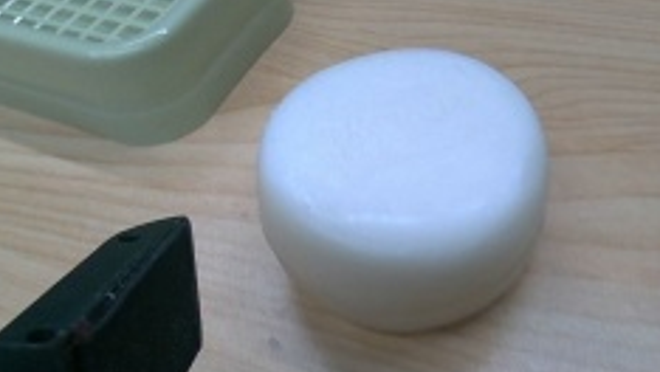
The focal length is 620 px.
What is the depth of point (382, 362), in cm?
14.0
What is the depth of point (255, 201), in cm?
17.1
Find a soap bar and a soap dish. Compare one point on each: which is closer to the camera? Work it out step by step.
Soap bar: pixel (401, 184), depth: about 12.5 cm
Soap dish: pixel (86, 9), depth: about 20.5 cm
Compare the depths: 12.5 < 20.5
Closer to the camera: soap bar
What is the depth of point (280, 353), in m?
0.143
